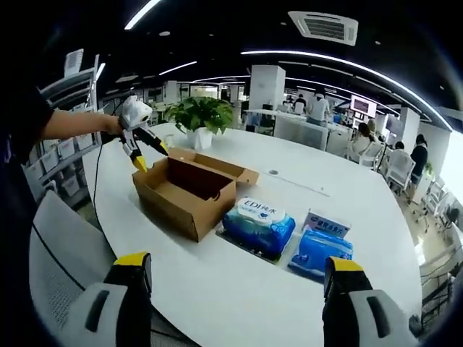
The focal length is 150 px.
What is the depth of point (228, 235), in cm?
33.8
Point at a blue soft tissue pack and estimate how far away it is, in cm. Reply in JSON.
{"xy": [261, 227], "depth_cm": 29.3}
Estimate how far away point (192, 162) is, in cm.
61.7
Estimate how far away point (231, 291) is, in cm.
22.7
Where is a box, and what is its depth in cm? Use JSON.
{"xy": [189, 187], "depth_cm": 48.2}
